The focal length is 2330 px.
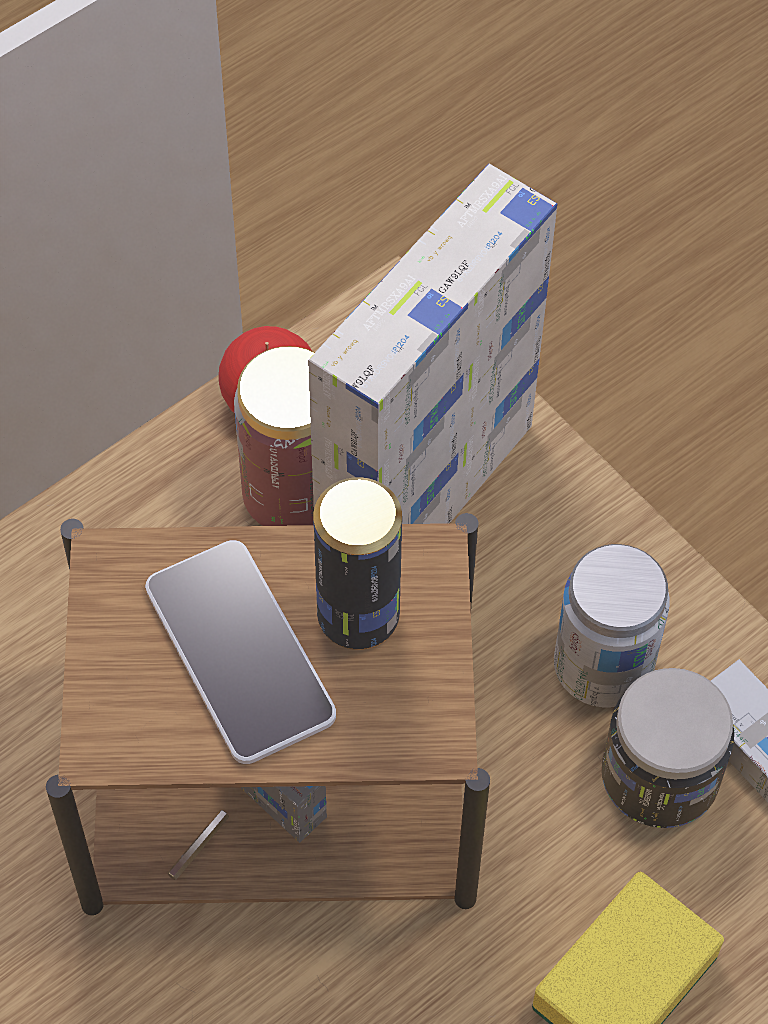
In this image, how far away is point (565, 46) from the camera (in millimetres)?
2984

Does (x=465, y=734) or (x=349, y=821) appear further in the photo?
(x=349, y=821)

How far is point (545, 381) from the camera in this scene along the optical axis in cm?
273.0

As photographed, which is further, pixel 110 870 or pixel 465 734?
pixel 110 870

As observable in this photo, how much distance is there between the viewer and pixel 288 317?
2772 mm

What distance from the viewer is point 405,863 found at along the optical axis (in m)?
1.635

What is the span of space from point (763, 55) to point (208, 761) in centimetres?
179.6

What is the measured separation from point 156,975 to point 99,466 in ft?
1.351

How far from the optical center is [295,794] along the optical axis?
158.8cm

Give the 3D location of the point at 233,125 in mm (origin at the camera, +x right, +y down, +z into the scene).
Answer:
(-188, -483, 2916)

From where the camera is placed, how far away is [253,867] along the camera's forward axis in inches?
64.29

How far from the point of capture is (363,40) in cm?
298.7

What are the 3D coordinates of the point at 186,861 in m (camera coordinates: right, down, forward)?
(-0.138, 0.244, 1.627)

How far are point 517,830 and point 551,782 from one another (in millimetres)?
45

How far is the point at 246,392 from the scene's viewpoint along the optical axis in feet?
5.440

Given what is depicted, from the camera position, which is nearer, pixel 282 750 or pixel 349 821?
pixel 282 750

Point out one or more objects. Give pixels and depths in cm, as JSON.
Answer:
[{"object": "jar", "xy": [610, 623], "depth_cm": 159.7}]

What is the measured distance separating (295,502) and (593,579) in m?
0.244
